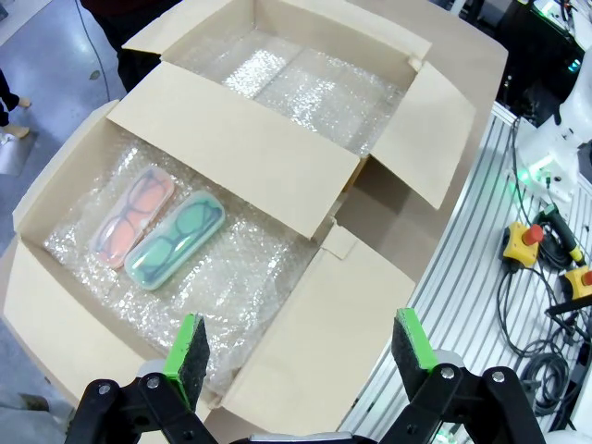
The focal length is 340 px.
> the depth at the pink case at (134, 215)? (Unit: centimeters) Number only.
46.4
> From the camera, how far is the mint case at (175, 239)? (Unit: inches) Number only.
17.0
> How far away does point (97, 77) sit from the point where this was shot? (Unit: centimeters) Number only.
163.4
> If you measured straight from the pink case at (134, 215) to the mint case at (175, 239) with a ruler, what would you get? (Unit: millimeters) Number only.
92
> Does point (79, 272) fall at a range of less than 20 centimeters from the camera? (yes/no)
no
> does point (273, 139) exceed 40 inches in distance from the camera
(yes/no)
no
